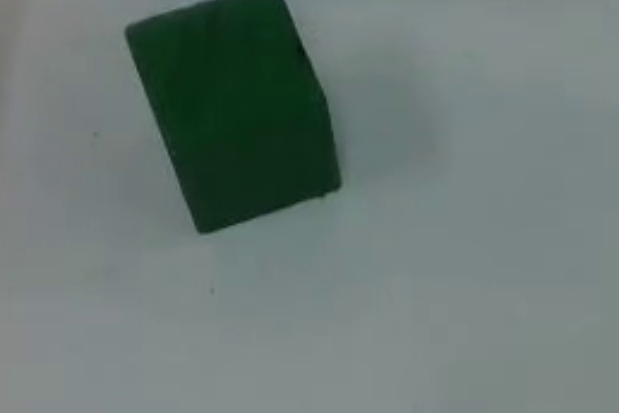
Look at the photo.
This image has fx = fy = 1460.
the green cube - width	47 millimetres
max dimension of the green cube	67 millimetres
